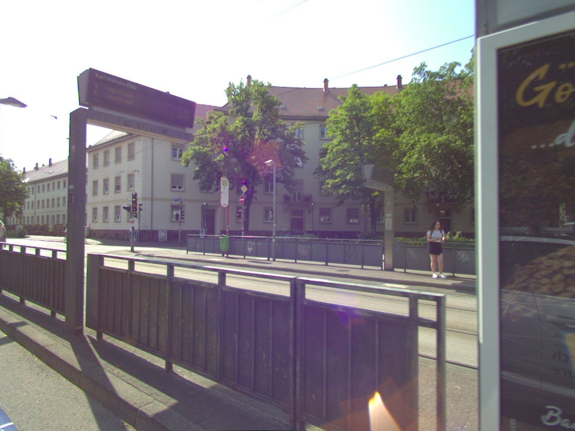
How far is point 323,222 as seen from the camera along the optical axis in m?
39.5

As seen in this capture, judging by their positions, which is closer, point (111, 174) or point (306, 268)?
point (306, 268)

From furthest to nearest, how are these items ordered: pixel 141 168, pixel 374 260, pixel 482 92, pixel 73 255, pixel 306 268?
pixel 141 168 > pixel 73 255 > pixel 374 260 > pixel 306 268 > pixel 482 92

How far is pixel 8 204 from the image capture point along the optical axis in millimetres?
48059

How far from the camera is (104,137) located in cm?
4090

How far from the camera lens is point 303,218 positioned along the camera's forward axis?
1550 inches

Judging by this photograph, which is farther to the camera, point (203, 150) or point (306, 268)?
point (203, 150)

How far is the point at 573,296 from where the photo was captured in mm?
7522

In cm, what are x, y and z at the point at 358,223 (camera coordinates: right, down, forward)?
(761, 82, 3969)

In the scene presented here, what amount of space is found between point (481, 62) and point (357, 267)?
10889mm

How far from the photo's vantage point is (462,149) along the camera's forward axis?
804 inches

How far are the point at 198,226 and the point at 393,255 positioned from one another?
27111 millimetres

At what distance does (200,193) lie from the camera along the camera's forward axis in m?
36.1

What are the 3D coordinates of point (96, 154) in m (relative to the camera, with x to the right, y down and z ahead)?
(-21.69, -6.73, 39.30)

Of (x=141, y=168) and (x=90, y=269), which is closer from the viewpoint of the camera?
(x=90, y=269)

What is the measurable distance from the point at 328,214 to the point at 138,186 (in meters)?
19.9

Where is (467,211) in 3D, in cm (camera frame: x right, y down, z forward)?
(1808, -42, 3773)

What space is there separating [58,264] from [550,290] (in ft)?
49.4

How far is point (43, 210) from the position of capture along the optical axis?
217ft

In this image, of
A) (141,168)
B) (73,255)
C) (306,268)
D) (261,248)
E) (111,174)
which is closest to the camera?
(306,268)

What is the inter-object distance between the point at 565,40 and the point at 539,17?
0.14 metres

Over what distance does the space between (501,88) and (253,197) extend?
36899 mm

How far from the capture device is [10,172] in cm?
4749
